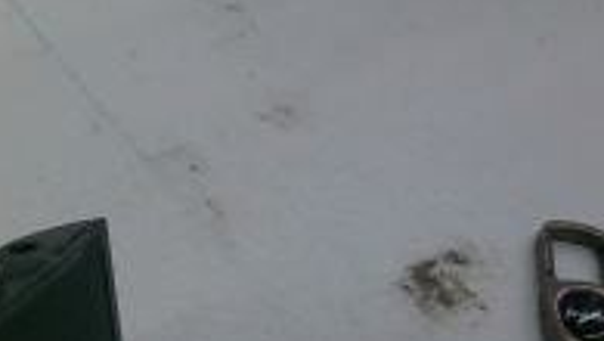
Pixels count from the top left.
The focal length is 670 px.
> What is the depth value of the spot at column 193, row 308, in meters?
About 0.165 m
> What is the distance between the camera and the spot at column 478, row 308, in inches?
About 6.6 in
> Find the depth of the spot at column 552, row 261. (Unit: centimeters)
About 17.4 cm
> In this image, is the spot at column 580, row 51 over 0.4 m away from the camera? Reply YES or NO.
NO
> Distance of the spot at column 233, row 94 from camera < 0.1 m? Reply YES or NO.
NO
